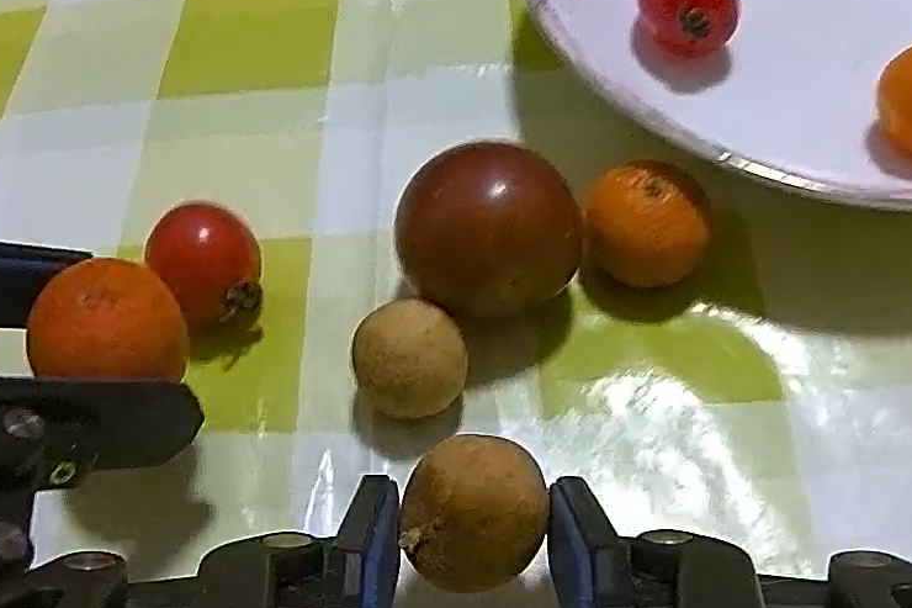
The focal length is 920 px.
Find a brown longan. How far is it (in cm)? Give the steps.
Pixel: (472, 511)
Endpoints: (455, 592), (494, 435)
Span in the image = sqrt((494 - 455)^2 + (592 - 435)^2) = 162 px
Actual span ≈ 2.6 cm
Distance = focal length * actual span / span in the image = 920 * 2.6 / 162 = 14.8 cm
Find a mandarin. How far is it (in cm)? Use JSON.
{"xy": [102, 320], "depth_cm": 15.9}
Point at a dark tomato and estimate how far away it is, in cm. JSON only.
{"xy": [488, 227], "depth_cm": 19.2}
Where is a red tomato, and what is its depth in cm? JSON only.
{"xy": [201, 262], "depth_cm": 20.6}
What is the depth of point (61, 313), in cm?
16.0
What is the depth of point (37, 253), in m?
0.17
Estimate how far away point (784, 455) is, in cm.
19.0
